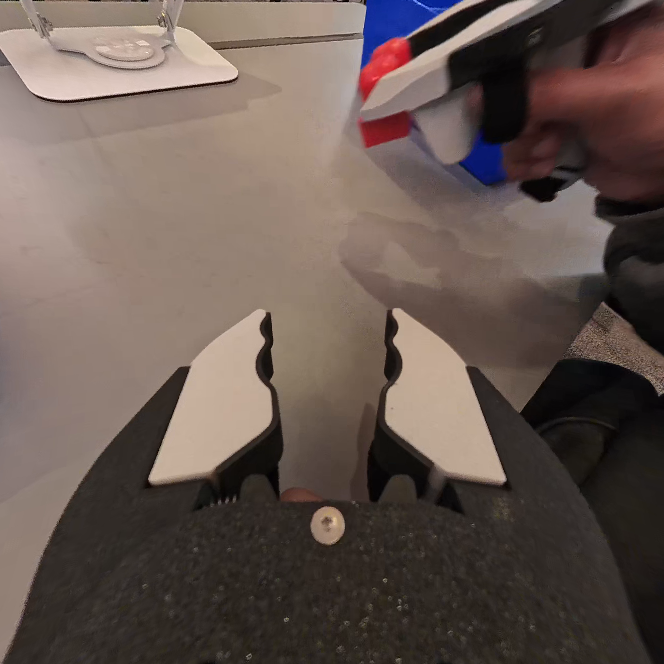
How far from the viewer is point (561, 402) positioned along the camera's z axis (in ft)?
0.927

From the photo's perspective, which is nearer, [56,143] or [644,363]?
[56,143]

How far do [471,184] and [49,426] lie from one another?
431 millimetres

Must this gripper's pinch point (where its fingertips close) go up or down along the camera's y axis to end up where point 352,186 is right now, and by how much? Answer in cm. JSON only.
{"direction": "up", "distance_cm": 14.3}

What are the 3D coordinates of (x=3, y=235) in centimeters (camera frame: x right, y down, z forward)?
(-23.1, -6.8, 19.7)

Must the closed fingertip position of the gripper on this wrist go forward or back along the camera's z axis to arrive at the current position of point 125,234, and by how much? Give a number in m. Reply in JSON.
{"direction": "forward", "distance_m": 0.072}

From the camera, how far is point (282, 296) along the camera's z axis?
21.1cm

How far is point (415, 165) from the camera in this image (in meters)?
0.335

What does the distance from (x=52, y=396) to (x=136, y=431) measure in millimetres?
133

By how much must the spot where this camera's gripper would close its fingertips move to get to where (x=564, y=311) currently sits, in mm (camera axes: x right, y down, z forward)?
(211, -9, 109)

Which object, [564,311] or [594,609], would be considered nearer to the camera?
[594,609]

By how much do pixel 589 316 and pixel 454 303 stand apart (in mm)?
132

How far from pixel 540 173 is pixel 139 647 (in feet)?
0.895

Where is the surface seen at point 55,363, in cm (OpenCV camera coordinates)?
(-16.0, 1.8, 16.1)

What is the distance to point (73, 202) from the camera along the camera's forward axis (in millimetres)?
221

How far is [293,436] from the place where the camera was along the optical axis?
163mm

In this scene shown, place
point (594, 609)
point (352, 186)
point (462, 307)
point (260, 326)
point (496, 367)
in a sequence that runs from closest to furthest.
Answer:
point (594, 609)
point (260, 326)
point (496, 367)
point (462, 307)
point (352, 186)

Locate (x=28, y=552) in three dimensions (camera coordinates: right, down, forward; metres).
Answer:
(-0.133, 0.096, 0.122)

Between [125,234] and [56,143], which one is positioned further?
[56,143]

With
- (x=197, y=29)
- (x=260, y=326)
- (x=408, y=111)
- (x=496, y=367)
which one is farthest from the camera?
(x=197, y=29)

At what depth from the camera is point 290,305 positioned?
0.682ft

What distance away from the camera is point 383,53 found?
0.172 meters

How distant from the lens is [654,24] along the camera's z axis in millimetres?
131

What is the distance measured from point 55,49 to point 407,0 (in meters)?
0.402

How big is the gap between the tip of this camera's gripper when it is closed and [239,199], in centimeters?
17.9

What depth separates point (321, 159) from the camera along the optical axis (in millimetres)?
308

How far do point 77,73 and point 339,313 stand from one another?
0.402 meters
